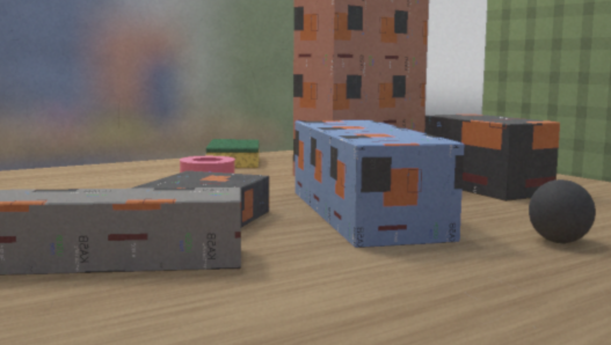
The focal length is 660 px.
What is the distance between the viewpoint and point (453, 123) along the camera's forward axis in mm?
631

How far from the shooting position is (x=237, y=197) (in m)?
0.382

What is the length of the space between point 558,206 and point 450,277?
0.342 ft

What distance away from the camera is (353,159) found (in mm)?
422

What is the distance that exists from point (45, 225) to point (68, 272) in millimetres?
29

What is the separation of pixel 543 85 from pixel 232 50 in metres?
0.496

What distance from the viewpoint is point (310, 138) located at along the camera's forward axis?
54.1 centimetres

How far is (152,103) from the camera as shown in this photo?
0.942m

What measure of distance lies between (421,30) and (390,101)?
9.0 centimetres

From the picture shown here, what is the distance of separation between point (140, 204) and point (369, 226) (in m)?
0.144

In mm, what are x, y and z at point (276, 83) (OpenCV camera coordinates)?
(-46, -141, 1051)

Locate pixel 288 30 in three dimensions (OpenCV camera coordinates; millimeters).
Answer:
(-27, -226, 1049)

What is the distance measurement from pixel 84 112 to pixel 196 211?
1.904 feet

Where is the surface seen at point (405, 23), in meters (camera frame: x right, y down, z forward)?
(0.107, -0.160, 0.700)

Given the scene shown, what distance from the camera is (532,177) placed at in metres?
0.589

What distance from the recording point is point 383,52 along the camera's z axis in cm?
68.4

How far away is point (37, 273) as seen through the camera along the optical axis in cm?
36.8

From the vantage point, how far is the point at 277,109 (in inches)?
41.66
